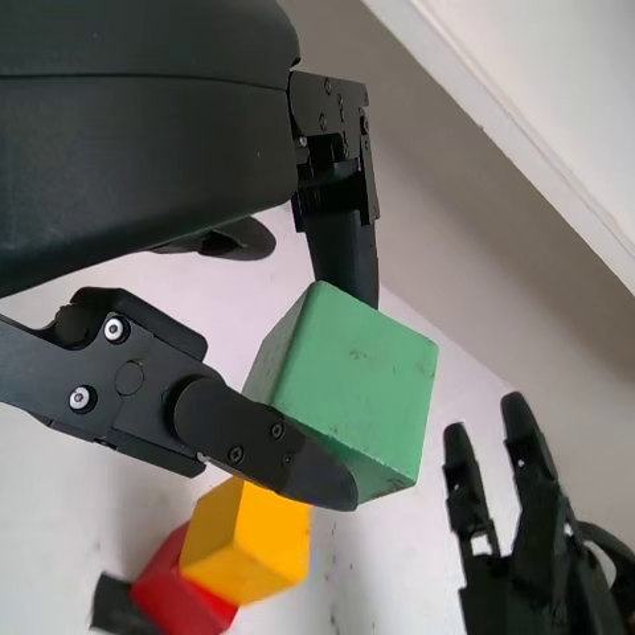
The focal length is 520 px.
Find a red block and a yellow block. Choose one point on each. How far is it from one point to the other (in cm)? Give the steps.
Red block: at (184, 609), depth ≈ 27.1 cm
Yellow block: at (246, 548), depth ≈ 23.6 cm
Gap across the image ≈ 5.9 cm
Depth gap = 27.1 − 23.6 = 3.5 cm
Distance = √(gap across the image² + depth gap²) = √(5.9² + 3.5²) = 6.9 cm
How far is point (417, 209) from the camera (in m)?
0.689
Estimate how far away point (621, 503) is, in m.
0.956
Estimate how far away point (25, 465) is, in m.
0.291
